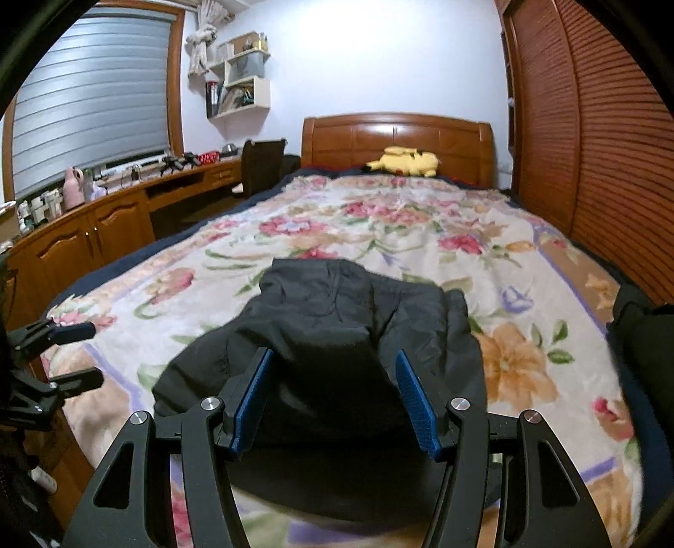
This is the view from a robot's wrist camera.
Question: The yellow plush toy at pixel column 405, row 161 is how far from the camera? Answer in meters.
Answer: The yellow plush toy at pixel column 405, row 161 sits about 1.569 m away.

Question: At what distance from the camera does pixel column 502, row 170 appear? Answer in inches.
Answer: 62.9 in from the camera.

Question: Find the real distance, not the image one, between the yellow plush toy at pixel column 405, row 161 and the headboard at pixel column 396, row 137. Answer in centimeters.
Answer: Around 27.3 cm.

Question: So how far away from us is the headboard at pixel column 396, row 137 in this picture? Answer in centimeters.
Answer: Depth: 168.3 cm.

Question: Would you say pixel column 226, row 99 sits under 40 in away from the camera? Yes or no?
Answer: no

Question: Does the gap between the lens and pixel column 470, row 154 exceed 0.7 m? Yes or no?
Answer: yes

